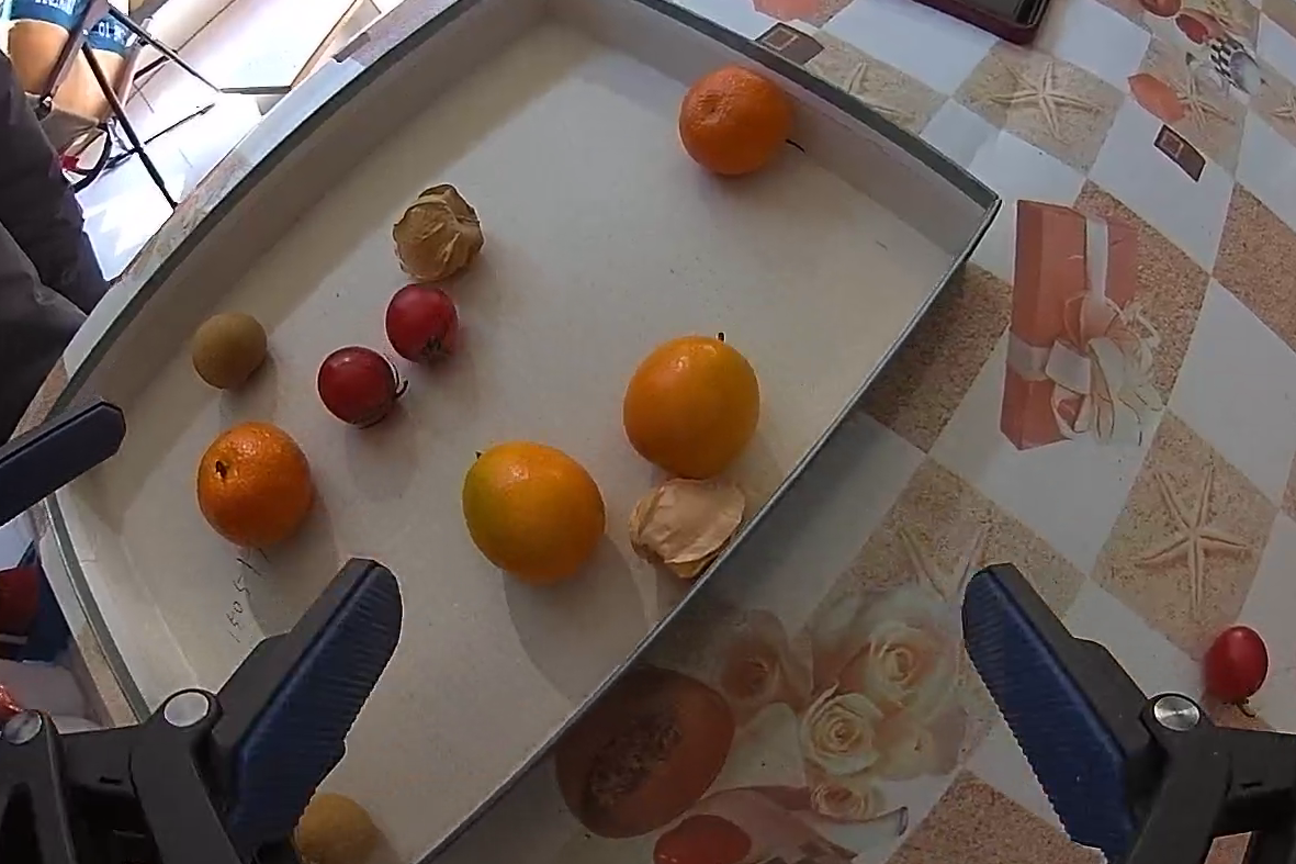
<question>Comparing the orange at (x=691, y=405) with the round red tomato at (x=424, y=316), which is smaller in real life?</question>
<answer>the round red tomato</answer>
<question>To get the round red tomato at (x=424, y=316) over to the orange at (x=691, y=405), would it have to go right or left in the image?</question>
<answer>right</answer>
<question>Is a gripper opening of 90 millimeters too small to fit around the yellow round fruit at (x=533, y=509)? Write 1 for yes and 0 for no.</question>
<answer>0</answer>
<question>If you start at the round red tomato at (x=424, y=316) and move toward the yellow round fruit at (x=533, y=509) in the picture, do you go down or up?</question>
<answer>down</answer>
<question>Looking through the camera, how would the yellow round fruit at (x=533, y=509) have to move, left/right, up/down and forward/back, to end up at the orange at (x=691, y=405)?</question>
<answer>right by 37 millimeters, up by 24 millimeters, forward by 7 millimeters</answer>
